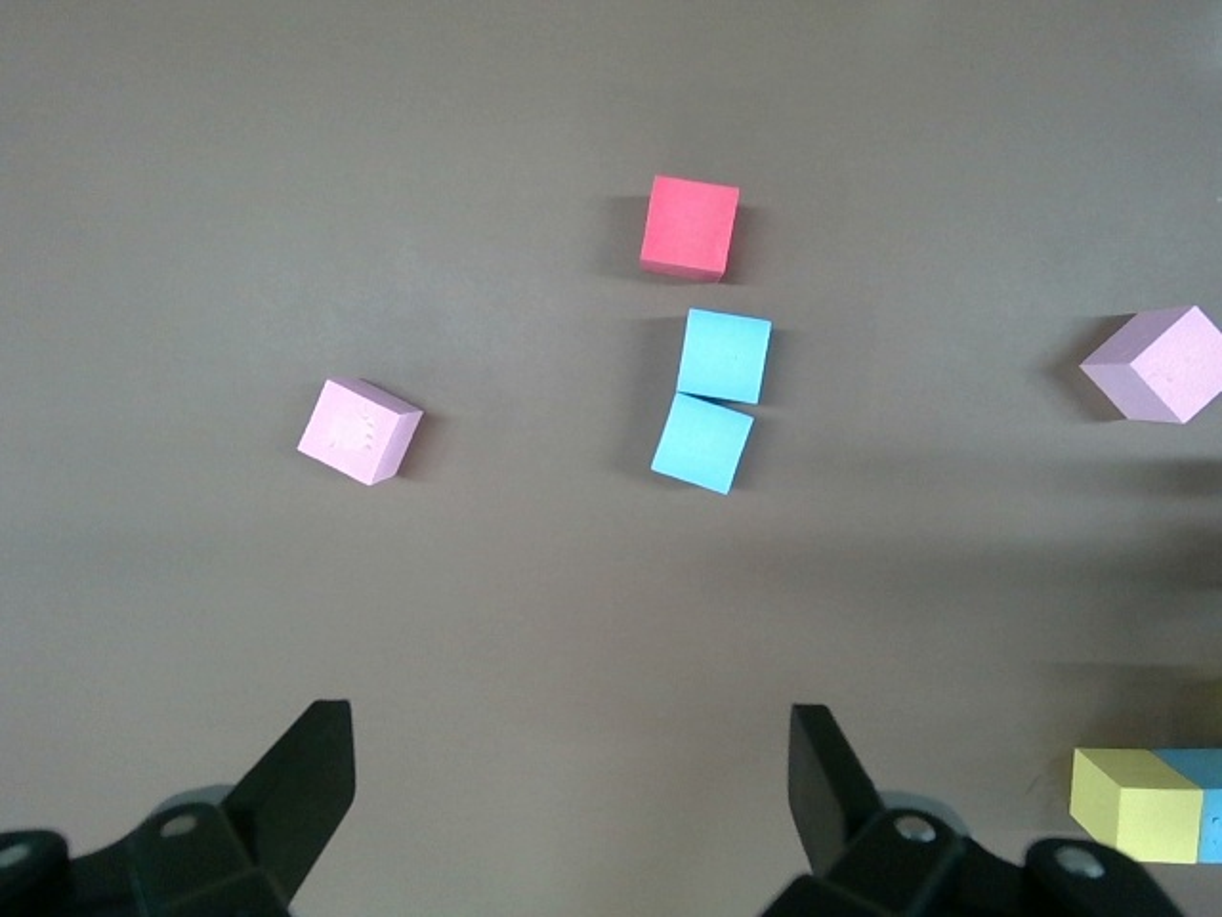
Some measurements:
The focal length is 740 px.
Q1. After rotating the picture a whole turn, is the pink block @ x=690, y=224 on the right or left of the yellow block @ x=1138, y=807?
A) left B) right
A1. A

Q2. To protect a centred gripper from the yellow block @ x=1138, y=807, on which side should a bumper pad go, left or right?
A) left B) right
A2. B

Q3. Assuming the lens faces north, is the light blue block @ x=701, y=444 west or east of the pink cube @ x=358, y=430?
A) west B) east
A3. B

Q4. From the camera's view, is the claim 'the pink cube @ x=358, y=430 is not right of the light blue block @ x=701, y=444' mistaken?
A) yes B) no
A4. B

